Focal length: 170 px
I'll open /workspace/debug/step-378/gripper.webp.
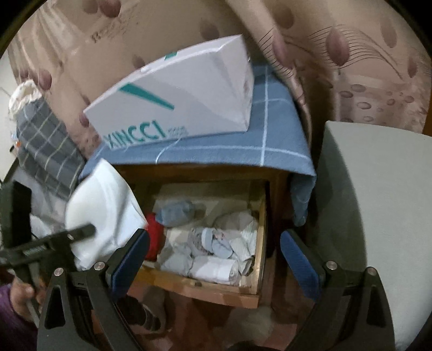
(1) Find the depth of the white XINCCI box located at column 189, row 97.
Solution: roughly 17.8 centimeters
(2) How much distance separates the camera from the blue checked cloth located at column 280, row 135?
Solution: roughly 18.3 centimeters
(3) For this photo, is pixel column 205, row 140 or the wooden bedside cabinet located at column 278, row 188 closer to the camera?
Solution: pixel column 205, row 140
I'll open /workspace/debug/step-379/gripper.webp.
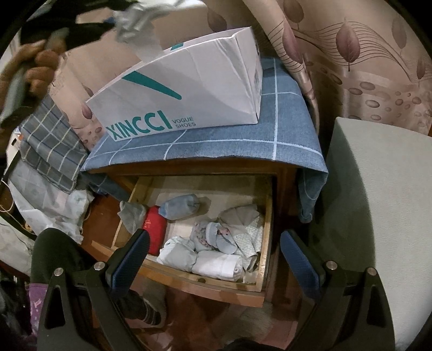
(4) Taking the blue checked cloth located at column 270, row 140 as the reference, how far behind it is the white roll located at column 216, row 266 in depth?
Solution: roughly 11.0 centimeters
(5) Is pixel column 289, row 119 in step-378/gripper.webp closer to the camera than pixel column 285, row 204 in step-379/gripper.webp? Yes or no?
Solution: yes
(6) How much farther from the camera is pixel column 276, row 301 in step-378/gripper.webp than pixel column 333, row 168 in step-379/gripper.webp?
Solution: 15.0 centimeters
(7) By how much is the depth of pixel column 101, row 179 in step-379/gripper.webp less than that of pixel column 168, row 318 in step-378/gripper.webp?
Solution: 8.0 centimeters
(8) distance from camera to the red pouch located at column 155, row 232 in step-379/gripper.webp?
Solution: roughly 37.3 centimeters
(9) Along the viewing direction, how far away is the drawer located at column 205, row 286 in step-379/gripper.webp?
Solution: roughly 19.7 centimeters
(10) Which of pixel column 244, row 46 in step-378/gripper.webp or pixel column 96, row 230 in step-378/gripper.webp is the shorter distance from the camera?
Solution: pixel column 96, row 230 in step-378/gripper.webp
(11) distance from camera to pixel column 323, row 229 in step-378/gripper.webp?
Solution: roughly 26.0 centimeters
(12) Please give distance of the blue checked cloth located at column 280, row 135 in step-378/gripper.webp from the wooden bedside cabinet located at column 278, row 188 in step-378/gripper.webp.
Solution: roughly 11.4 centimeters
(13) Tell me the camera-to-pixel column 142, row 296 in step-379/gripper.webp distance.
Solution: roughly 45.2 centimeters
